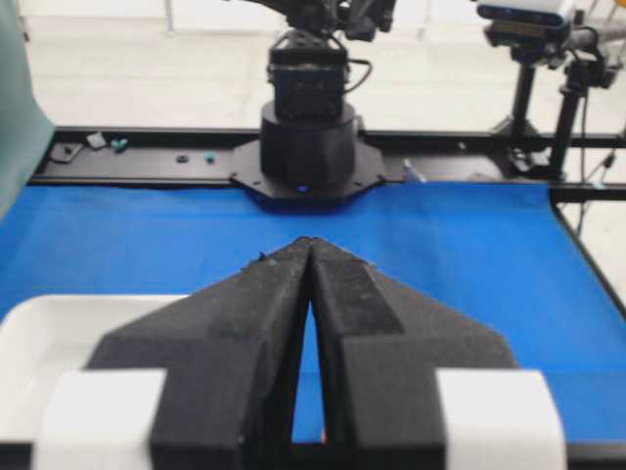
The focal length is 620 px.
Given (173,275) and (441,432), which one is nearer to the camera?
(441,432)

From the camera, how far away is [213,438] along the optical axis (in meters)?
0.072

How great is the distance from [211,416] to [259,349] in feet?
0.049

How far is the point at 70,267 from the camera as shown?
60.8 centimetres

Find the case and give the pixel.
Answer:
(39,334)

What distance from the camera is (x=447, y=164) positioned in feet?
2.667

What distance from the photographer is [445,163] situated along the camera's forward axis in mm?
819

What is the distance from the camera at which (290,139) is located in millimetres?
688

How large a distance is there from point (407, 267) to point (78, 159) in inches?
17.56

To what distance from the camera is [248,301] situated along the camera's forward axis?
0.109 metres

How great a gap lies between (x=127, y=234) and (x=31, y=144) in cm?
16.1

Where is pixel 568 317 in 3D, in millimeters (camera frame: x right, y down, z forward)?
(246, 80, 572)

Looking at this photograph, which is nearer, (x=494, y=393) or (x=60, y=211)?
(x=494, y=393)

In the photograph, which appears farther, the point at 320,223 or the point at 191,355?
the point at 320,223

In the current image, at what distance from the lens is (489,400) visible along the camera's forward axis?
2.98 inches

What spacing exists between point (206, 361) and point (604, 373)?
0.511 m

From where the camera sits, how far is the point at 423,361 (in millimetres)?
87

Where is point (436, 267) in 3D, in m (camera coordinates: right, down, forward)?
(0.137, 0.037, 0.632)
